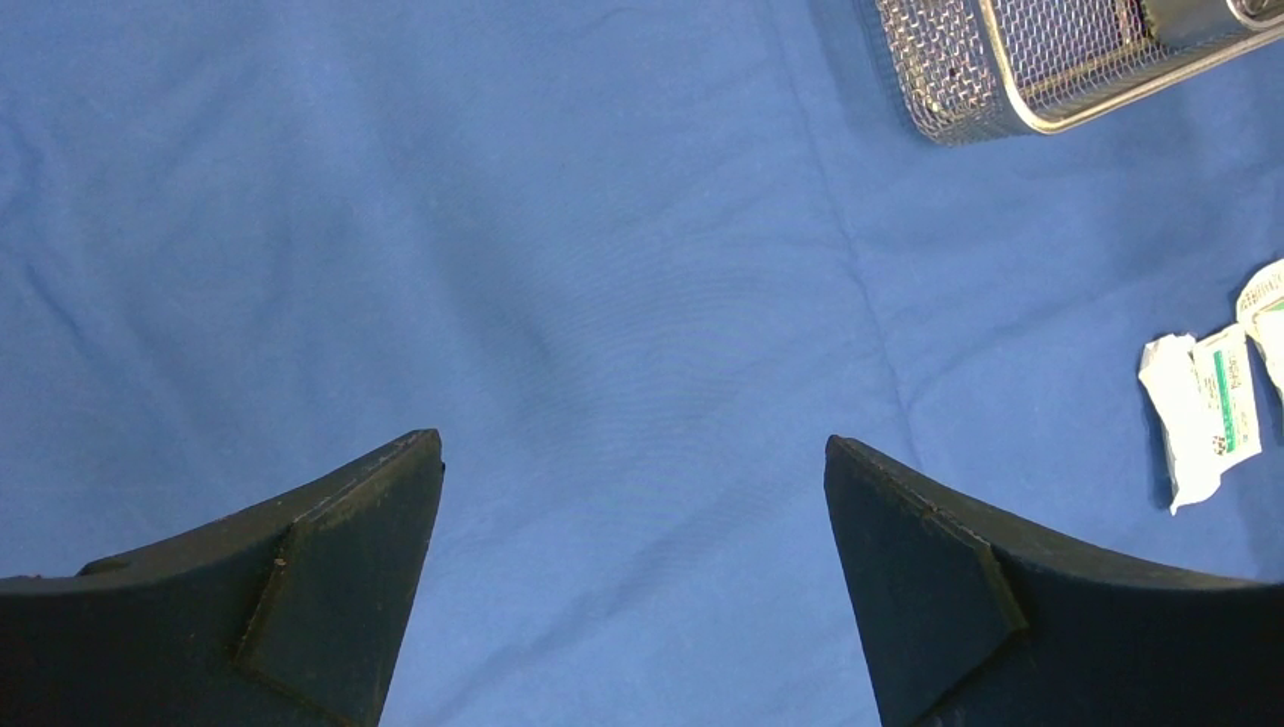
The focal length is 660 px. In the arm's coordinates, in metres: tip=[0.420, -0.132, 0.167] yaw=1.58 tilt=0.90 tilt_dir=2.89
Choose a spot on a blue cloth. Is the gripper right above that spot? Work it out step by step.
Blue cloth: at (577, 230)
Spot straight below the gripper: (532, 403)
Error right in the picture ≈ 0.020 m
Error up in the picture ≈ 0.075 m
Picture right, in the arm's axes = (cos(yaw), sin(yaw)) = (cos(1.58), sin(1.58)) = (-0.009, 1.000)
Picture up, in the arm's axes = (-sin(yaw), cos(yaw)) = (-1.000, -0.009)
Move = error right × picture right + error up × picture up = 0.020 × (-0.009, 1.000) + 0.075 × (-1.000, -0.009) = (-0.075, 0.019) m
New position = tip + move = (0.420, -0.132) + (-0.075, 0.019) = (0.345, -0.113) m
Length of the move = √((-0.075)² + 0.019²) = 0.077 m
Lined up (within 0.02 m)? 0.077 ≥ 0.02, so no
